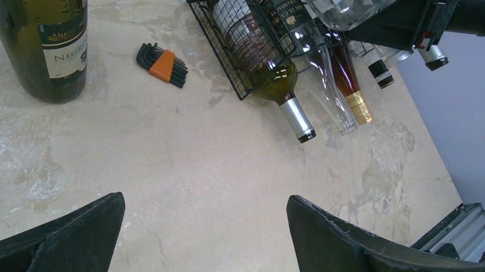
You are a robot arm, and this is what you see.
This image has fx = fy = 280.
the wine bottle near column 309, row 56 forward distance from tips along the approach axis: 0.352 m
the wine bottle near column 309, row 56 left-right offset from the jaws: Right: 0.162 m
